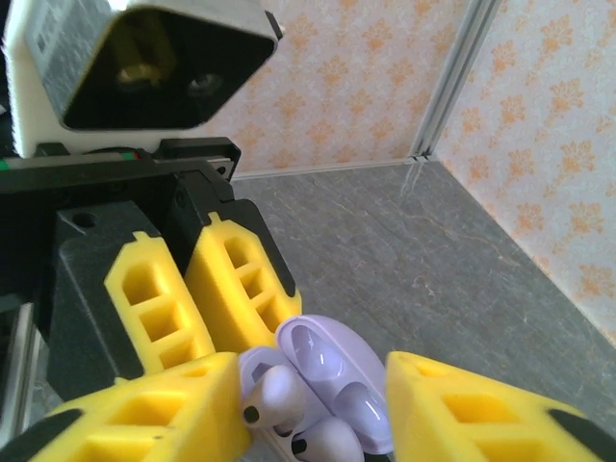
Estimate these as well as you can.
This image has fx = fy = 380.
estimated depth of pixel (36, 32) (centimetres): 8.0
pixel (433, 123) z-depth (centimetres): 81.1
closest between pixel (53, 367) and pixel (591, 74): pixel (53, 367)
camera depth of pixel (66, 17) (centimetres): 7.1
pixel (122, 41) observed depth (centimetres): 6.9
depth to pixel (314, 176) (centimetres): 69.5
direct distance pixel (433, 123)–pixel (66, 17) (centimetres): 82.3
